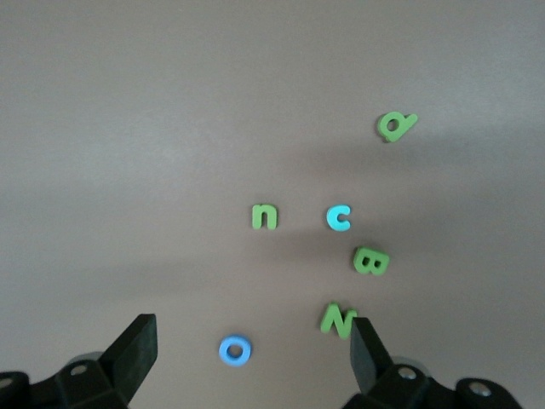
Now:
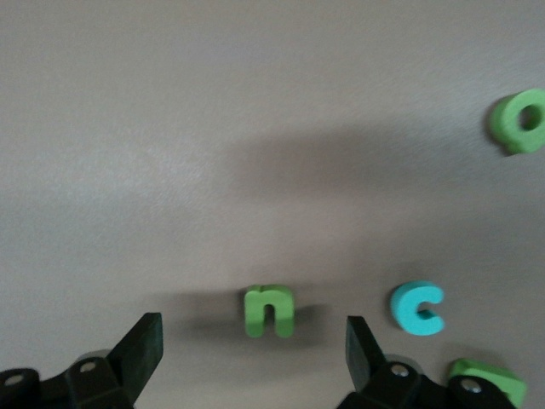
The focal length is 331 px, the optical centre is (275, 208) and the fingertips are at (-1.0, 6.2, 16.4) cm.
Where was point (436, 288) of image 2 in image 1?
[347, 206]
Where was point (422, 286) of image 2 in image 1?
[341, 205]
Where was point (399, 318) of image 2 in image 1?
[329, 220]
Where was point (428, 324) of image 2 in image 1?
[343, 225]
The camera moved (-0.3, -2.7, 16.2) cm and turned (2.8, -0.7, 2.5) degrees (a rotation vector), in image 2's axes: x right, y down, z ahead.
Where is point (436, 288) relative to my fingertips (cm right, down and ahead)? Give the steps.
Same point in image 1: (347, 206)
Lens distortion: small
With the camera's turn undone = (347, 206) rotated by (-2.8, 0.7, -2.5) degrees = (351, 219)
Shift in x = 351 - 436 = -85 px
Pixels from centre = 351 - 275 = 76 px
Depth = (focal length * move right - pixels from centre * move ahead) / shift = (331 * (-0.3) - 76 * 16.2) / (-85) = (-99.3 - 1231.2) / (-85) = -1330.5 / (-85) = 15.7 cm
Right of the camera = (x - centre x) * depth / focal length = (436 - 275) * 15.7 / 331 = 7.6 cm
Down from the camera = (y - centre y) * depth / focal length = (288 - 208) * 15.7 / 331 = 3.8 cm
From the fingertips = (right, down, depth) - fingertips = (7.6, 3.8, 15.7) - (-1.0, 6.2, 16.4) = (8.6, -2.4, -0.7) cm
Is that point where the fingertips would close? no
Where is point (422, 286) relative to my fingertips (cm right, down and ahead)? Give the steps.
Same point in image 1: (341, 205)
Lens distortion: small
With the camera's turn undone = (341, 205) rotated by (-2.8, 0.7, -2.5) degrees = (345, 218)
Shift in x = 345 - 422 = -77 px
Pixels from centre = 345 - 275 = 70 px
Depth = (focal length * move right - pixels from centre * move ahead) / shift = (331 * (-0.3) - 70 * 16.2) / (-77) = (-99.3 - 1134) / (-77) = -1233.3 / (-77) = 16.0 cm
Right of the camera = (x - centre x) * depth / focal length = (422 - 275) * 16.0 / 331 = 7.1 cm
Down from the camera = (y - centre y) * depth / focal length = (286 - 208) * 16.0 / 331 = 3.8 cm
From the fingertips = (right, down, depth) - fingertips = (7.1, 3.8, 16.0) - (-1.0, 6.2, 16.4) = (8.1, -2.4, -0.4) cm
Is that point where the fingertips would close? no
